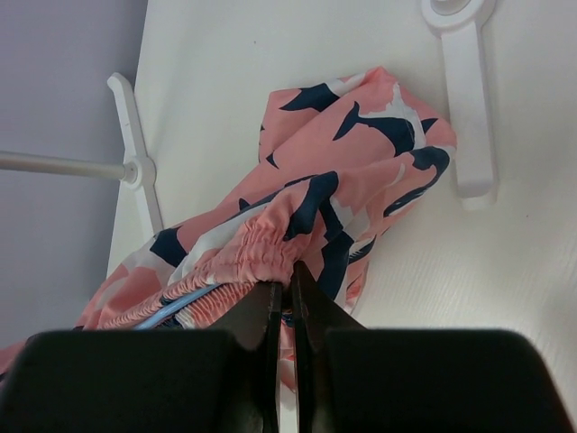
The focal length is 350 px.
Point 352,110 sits 13.1 inches from the camera.
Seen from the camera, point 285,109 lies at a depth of 15.0 inches.
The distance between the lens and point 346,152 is 12.4 inches.
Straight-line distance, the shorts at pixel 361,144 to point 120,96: 19.4 inches.
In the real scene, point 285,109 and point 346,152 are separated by 4.1 inches, point to point.
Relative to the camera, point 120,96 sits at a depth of 24.0 inches.
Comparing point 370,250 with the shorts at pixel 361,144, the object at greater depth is point 370,250.
